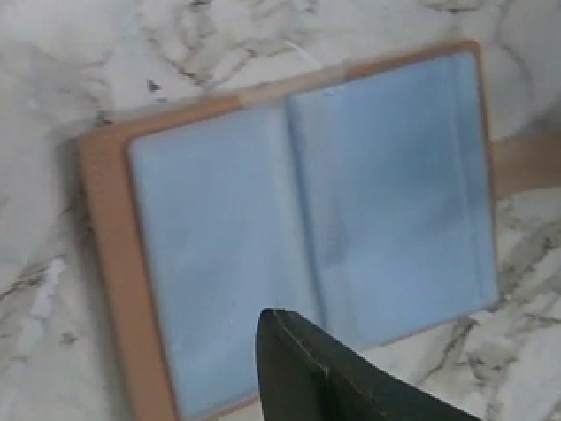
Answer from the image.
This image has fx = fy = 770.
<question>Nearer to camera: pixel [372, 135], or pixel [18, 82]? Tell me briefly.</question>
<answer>That's pixel [18, 82].</answer>
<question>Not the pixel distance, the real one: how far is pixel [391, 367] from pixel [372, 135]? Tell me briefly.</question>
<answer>I'd say 9.4 cm.</answer>
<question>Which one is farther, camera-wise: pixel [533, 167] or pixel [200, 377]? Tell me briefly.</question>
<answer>Pixel [533, 167].</answer>
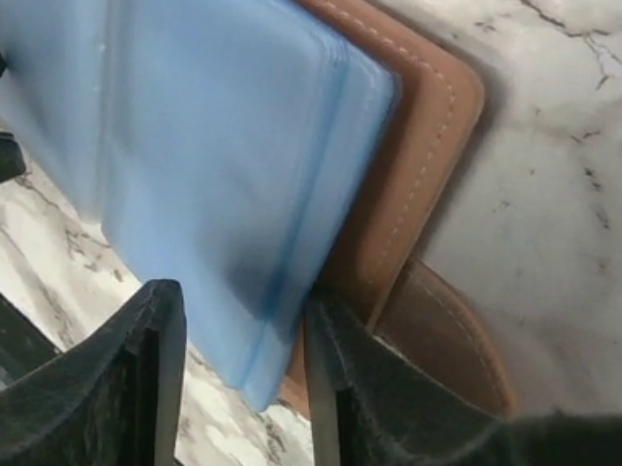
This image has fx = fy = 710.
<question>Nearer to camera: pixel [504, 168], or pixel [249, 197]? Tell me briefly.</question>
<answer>That's pixel [504, 168].</answer>
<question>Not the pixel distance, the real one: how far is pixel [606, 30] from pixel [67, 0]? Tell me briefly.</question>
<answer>I'd say 12.1 cm.</answer>
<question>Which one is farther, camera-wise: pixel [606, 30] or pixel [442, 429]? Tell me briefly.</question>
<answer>Pixel [606, 30].</answer>
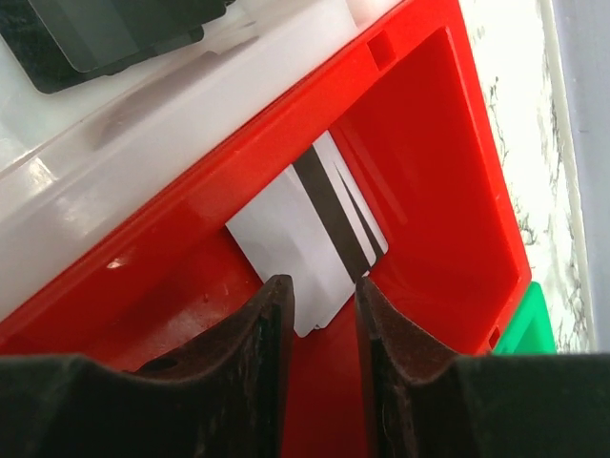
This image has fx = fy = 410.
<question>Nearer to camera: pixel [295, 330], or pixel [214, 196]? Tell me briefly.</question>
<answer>That's pixel [214, 196].</answer>
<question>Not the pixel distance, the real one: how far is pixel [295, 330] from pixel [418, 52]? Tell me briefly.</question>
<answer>I'd say 11.9 cm.</answer>
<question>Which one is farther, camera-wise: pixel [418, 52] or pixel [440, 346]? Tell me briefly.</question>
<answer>Pixel [418, 52].</answer>
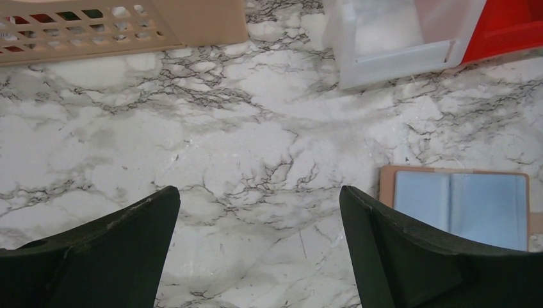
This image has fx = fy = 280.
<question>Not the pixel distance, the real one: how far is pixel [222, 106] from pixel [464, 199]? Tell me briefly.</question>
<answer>I'd say 26.7 cm.</answer>
